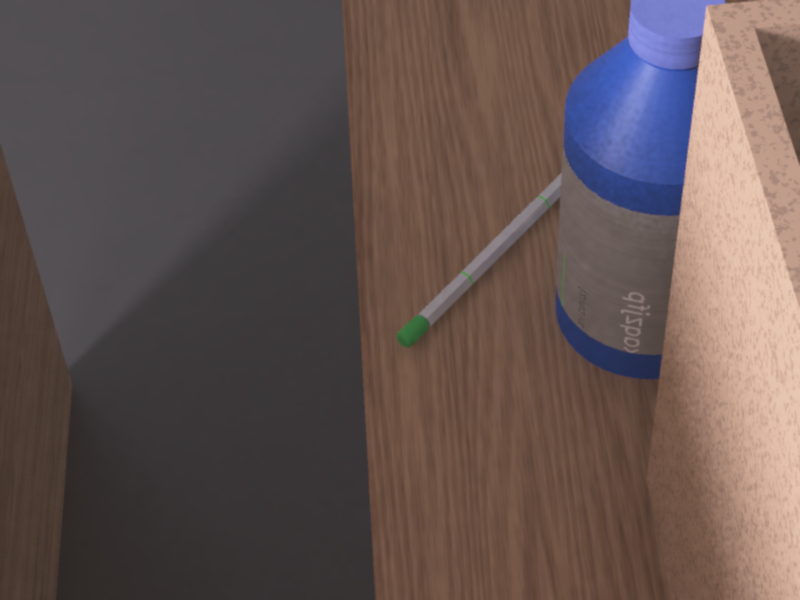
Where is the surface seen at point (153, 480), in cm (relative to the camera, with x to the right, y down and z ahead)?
(-22.3, 16.3, 160.3)

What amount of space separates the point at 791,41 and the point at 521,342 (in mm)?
235

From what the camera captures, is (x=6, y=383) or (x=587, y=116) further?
(x=6, y=383)

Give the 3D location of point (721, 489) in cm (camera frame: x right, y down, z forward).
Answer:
(9.0, 5.3, 49.7)

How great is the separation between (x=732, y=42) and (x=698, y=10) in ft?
0.375

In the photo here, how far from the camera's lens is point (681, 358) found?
0.539 meters

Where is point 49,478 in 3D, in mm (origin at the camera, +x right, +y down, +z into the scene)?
(-304, 155, 1536)

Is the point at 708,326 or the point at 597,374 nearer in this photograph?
the point at 708,326

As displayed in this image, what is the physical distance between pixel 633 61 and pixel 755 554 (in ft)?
0.597

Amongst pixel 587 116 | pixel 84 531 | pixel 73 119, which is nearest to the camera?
pixel 587 116

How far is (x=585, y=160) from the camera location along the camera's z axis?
588 mm

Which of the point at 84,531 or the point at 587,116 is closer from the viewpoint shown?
the point at 587,116

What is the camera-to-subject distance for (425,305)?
682mm

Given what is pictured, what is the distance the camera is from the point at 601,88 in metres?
0.583

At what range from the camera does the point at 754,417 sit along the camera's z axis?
1.468 ft

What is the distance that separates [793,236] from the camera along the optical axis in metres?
0.407

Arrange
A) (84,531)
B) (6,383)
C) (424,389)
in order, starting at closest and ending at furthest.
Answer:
(424,389) → (6,383) → (84,531)

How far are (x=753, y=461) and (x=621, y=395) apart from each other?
19.8 centimetres

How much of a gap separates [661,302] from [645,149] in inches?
2.74

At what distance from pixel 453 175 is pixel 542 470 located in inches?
5.86

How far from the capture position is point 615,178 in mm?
581

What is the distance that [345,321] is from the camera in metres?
1.713

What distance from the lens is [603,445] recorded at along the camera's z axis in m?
0.638
